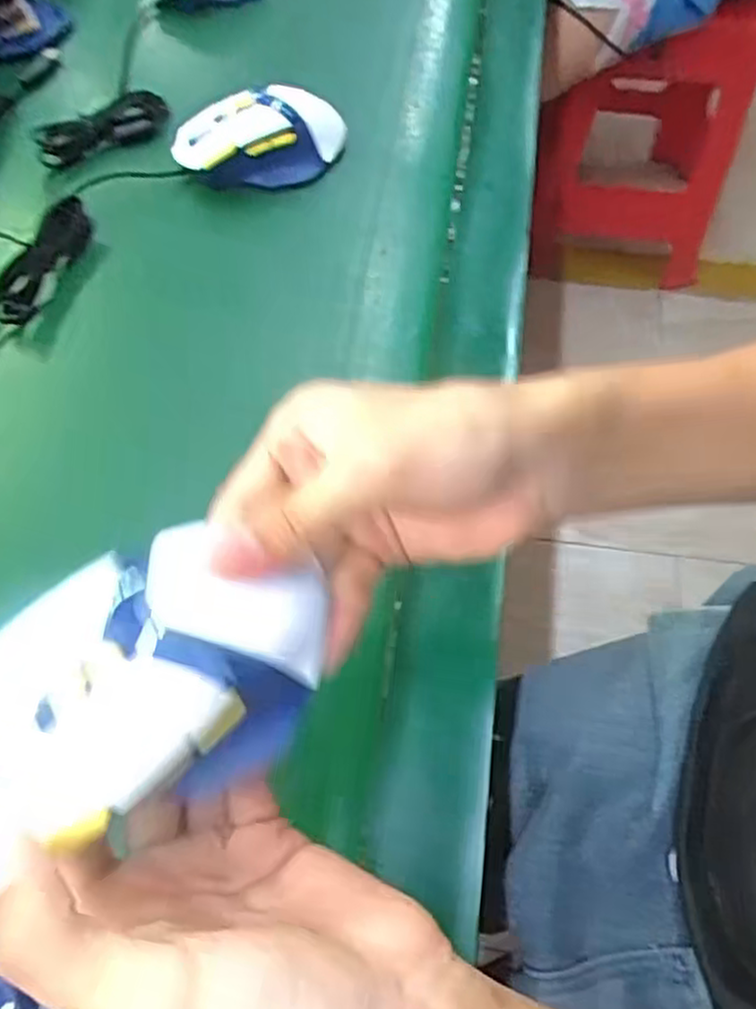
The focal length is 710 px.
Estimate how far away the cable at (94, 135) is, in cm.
52.5
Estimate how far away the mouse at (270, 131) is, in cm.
49.8
